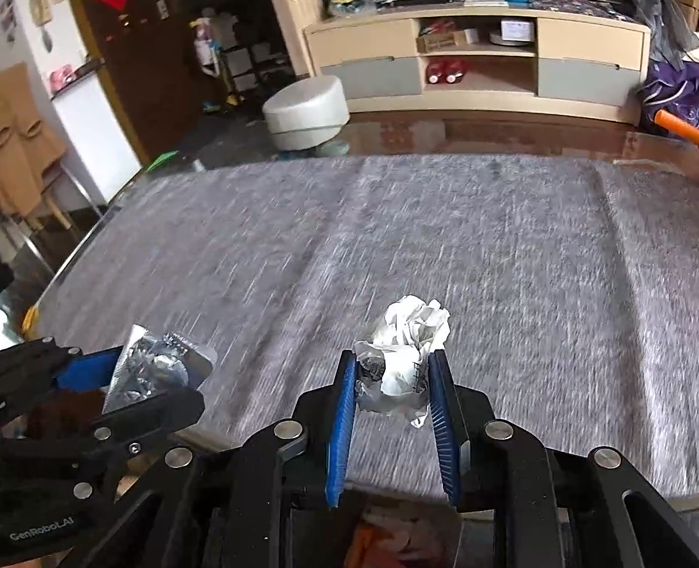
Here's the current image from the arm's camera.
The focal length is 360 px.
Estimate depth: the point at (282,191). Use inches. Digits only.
19.0
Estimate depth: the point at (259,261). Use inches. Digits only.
15.4
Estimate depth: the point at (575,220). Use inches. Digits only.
12.5
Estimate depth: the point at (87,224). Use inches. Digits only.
58.9
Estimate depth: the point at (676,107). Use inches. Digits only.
33.0
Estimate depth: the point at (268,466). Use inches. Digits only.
2.7
